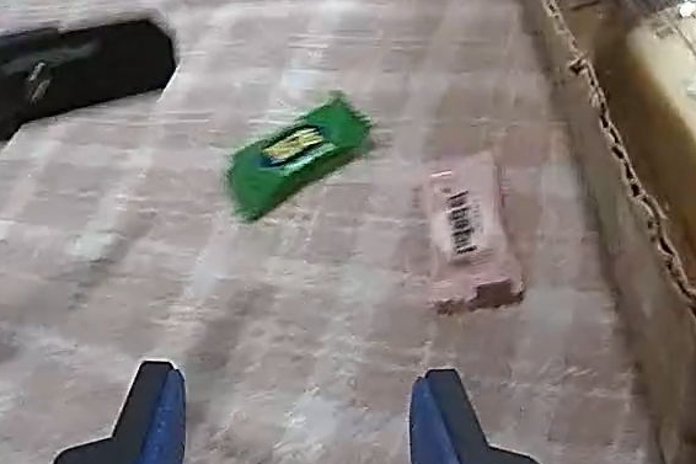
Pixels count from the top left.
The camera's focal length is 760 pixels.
pink snack bar position in the image	column 469, row 230
green snack packet pixel	column 296, row 155
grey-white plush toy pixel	no grey-white plush toy in this image
